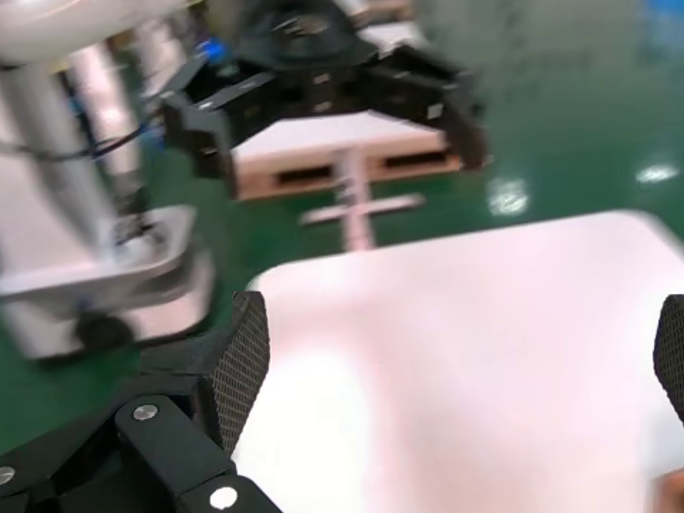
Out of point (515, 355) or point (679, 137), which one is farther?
point (679, 137)

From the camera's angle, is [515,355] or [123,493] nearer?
[123,493]

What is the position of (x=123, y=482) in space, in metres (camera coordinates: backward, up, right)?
(-0.101, -0.035, -0.034)

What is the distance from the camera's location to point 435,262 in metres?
0.859

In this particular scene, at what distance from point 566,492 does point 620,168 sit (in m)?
2.239

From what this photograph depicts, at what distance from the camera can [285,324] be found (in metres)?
0.769

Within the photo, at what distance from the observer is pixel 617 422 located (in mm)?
568

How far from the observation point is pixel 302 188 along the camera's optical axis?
112.21 inches

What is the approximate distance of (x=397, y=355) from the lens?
0.695 m

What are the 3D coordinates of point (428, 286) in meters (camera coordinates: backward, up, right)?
(-0.805, -0.039, 0.115)

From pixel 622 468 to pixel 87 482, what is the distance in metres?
0.536

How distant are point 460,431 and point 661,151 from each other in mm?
2386

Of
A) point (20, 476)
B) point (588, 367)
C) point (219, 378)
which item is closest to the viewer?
point (20, 476)

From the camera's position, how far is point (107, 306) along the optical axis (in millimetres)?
2008

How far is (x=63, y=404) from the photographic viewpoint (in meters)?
1.943

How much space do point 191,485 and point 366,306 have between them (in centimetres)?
69.9

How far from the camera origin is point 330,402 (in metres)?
0.642

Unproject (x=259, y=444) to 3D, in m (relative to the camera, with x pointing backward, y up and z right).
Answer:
(-0.606, -0.180, -0.077)

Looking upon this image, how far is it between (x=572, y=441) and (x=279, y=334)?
14.10 inches

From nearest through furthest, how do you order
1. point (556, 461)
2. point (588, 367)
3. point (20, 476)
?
point (20, 476), point (556, 461), point (588, 367)

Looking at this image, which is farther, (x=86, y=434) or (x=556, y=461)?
(x=556, y=461)

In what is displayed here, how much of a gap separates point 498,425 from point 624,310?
0.250 m

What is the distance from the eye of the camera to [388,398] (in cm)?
63.7
